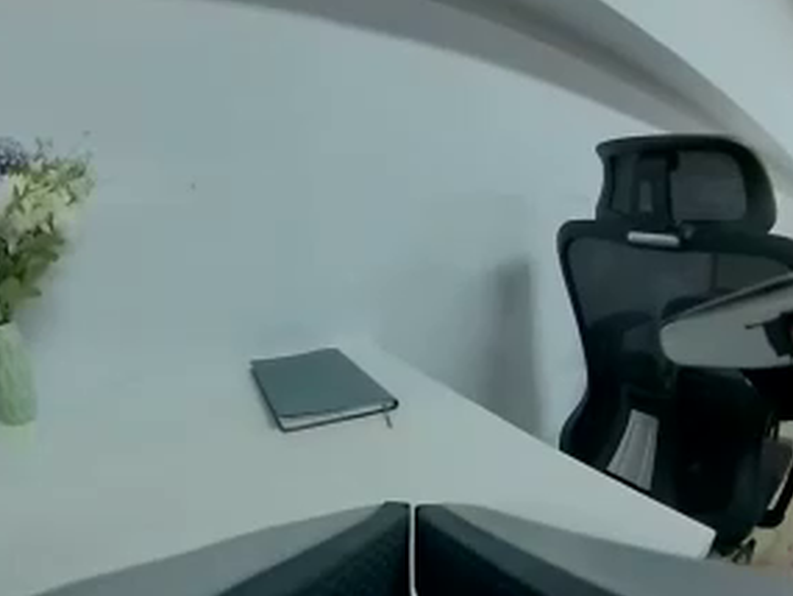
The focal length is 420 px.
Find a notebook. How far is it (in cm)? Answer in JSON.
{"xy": [321, 394], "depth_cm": 53.8}
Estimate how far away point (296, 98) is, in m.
0.617
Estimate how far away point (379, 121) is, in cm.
70.1
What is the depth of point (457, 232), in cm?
83.4
